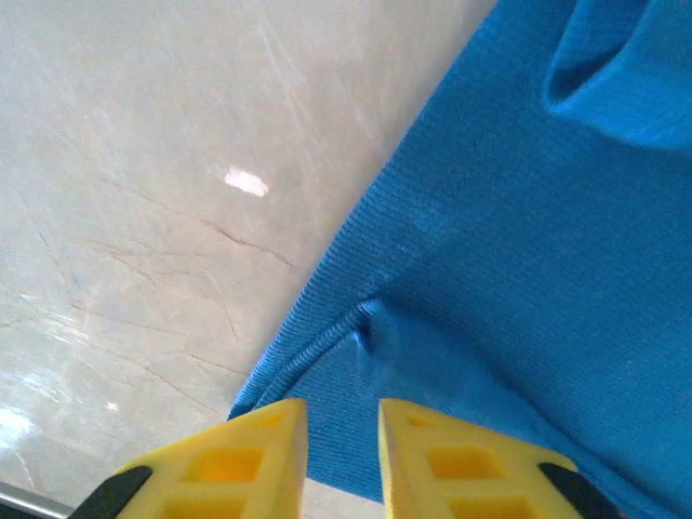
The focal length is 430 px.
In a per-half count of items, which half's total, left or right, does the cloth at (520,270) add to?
right
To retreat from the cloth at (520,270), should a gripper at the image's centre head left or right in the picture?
left
